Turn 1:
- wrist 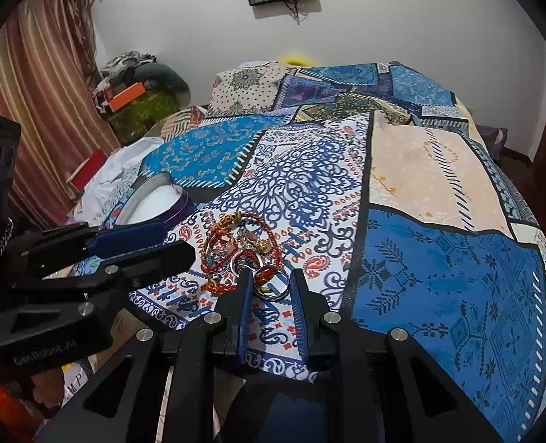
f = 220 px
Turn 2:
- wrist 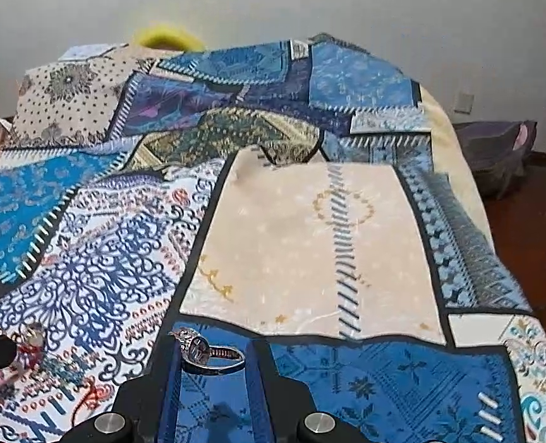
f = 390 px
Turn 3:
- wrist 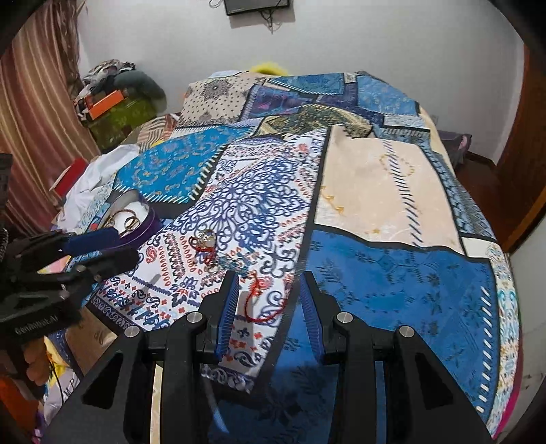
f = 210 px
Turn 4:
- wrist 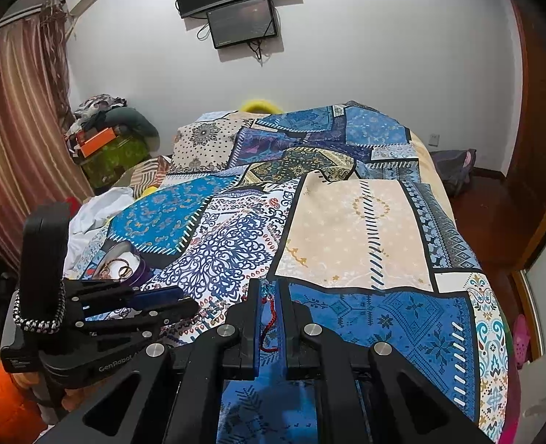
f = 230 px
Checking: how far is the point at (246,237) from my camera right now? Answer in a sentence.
The camera is 247 mm from the point at (246,237).
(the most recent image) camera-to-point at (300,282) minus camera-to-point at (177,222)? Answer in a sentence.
That's about -153 mm.
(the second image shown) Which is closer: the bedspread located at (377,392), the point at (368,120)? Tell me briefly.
Should be the bedspread located at (377,392).
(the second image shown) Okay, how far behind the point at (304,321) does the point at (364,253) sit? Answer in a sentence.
The point at (364,253) is farther by 52 mm.
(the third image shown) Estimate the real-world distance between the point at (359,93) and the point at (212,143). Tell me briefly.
roughly 498 mm
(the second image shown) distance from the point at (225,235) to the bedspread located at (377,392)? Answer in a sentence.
They're about 155 mm apart.
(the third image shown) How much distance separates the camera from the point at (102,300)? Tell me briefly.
Looks like 136 mm.
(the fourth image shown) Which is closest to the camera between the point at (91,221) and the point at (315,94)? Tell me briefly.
The point at (91,221), by the look of it.
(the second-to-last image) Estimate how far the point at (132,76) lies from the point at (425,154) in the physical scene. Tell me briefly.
About 1782 mm apart.
